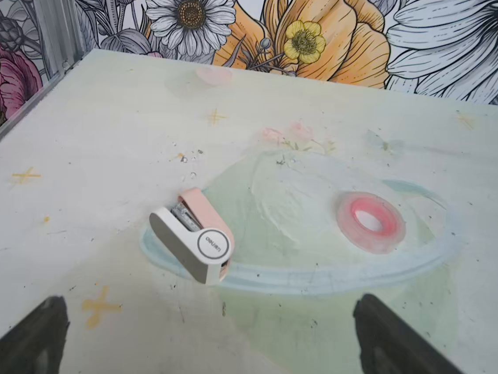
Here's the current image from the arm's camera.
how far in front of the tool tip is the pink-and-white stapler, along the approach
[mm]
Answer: It's 87 millimeters.
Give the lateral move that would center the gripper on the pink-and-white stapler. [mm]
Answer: It's 11 millimeters to the left.
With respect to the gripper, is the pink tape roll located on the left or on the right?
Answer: Should be right.
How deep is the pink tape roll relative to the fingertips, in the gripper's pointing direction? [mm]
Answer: Approx. 130 millimeters.
